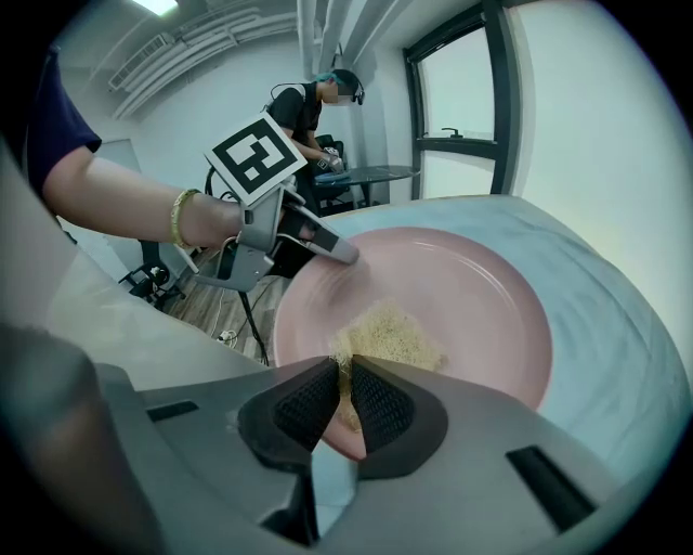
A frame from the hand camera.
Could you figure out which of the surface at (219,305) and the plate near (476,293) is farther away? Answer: The surface at (219,305).
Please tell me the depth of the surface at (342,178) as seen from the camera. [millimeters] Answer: It's 932 millimeters away.
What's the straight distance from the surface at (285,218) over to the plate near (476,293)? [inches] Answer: About 8.5 inches, straight-line.
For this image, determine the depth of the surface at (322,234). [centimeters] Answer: Its depth is about 16.6 centimeters.
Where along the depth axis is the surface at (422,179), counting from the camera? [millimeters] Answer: About 1380 millimeters from the camera.
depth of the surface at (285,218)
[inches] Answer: It's 5.9 inches away.
